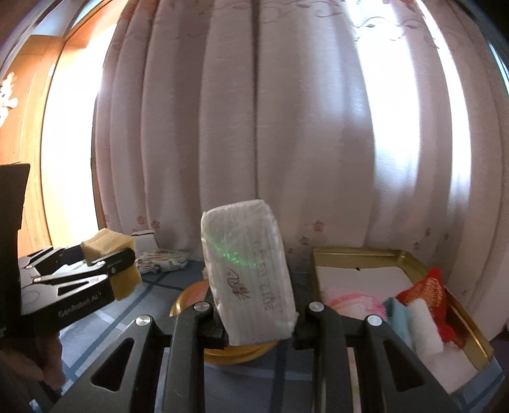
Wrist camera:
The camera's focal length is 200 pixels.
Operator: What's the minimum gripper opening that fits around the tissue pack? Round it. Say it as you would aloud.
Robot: One inch.
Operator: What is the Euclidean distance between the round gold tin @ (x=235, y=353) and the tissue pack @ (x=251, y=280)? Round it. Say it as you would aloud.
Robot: Five inches.
